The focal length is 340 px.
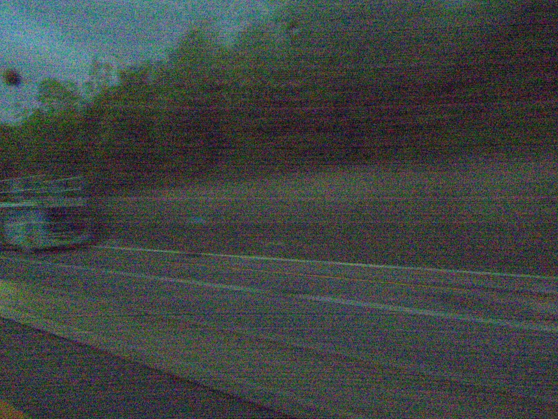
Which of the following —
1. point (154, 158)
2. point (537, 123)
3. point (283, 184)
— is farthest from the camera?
point (154, 158)

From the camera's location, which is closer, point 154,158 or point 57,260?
point 57,260

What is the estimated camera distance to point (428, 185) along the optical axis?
355 inches

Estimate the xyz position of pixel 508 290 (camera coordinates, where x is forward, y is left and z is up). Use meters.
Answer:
(6.81, -4.50, -1.53)

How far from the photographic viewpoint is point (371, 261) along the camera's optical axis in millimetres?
9411

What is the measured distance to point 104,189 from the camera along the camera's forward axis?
17526 millimetres

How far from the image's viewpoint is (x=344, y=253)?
987 cm

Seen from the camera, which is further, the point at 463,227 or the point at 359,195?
the point at 359,195

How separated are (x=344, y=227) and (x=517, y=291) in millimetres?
4460

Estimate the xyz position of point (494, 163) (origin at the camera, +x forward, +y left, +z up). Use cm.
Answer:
(824, -510, 103)

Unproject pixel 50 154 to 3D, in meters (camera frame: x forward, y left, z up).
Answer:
(26.31, 17.78, 4.09)

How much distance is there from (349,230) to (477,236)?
10.5ft

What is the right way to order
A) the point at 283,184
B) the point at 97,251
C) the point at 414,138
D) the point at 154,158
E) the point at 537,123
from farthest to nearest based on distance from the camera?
the point at 154,158
the point at 97,251
the point at 414,138
the point at 283,184
the point at 537,123

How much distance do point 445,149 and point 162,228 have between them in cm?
1076

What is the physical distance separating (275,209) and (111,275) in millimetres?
5240

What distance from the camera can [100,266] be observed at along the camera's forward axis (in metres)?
10.3

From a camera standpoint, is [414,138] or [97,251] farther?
[97,251]

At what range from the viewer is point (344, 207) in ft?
33.4

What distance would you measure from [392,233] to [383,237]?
0.28 metres

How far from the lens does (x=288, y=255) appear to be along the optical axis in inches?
423

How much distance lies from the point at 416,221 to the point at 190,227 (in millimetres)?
8210

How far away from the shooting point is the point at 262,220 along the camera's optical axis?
1163 centimetres

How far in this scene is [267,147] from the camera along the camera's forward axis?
51.8 ft
